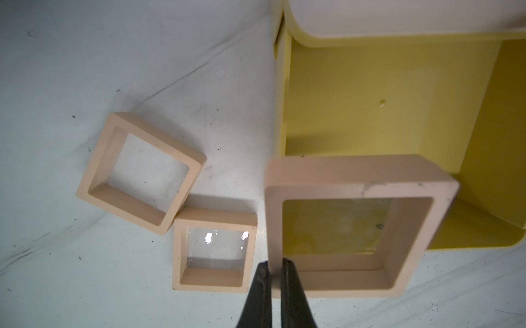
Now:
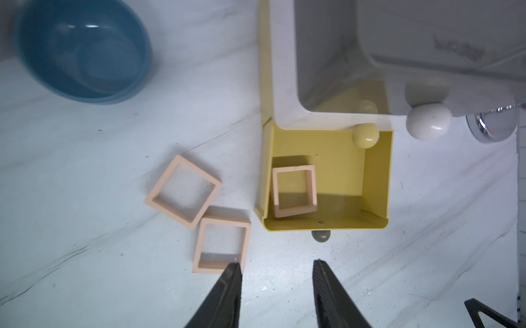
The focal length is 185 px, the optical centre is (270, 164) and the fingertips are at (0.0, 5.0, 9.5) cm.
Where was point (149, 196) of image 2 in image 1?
[82, 187]
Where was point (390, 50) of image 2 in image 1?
out of view
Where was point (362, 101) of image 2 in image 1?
out of view
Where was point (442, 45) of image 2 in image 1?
out of view
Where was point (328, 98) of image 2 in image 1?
out of view
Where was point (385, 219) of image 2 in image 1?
[517, 229]
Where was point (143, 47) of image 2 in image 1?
out of view
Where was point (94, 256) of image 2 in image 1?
[43, 260]
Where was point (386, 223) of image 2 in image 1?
[518, 237]
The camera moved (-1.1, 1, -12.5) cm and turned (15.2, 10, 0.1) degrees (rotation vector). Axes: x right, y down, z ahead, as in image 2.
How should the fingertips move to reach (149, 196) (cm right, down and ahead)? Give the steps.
In image 1: (82, 187)
Lens distortion: small
With the camera's turn undone = (82, 187) rotated by (-15.2, -10, -0.1) degrees = (-21, 253)
Shift in x = -21 - 149 = -170 px
Pixels from centre = -21 - 270 = -291 px
Depth = (focal length * move right - pixels from centre * move ahead) / shift = (185 * (-1.1) - (-291) * (-12.5)) / (-170) = (-203.5 - 3637.5) / (-170) = -3841 / (-170) = 22.6 cm
Right of the camera: about -14.9 cm
Down from the camera: about 3.7 cm
Offset = (right, down, depth) - fingertips = (-14.9, 3.7, 22.6) - (0.0, 5.0, 9.5) = (-14.9, -1.3, 13.1) cm
Between the fingers? no
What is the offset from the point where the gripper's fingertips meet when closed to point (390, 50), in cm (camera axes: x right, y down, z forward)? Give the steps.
In image 1: out of view, so can't triangulate
Estimated depth: about 8.2 cm
Right of the camera: about 5.3 cm
Down from the camera: about -4.7 cm
Offset = (right, down, depth) - fingertips = (5.3, -4.7, 8.2) - (0.0, 5.0, 9.5) = (5.3, -9.7, -1.3) cm
Between the fingers? no
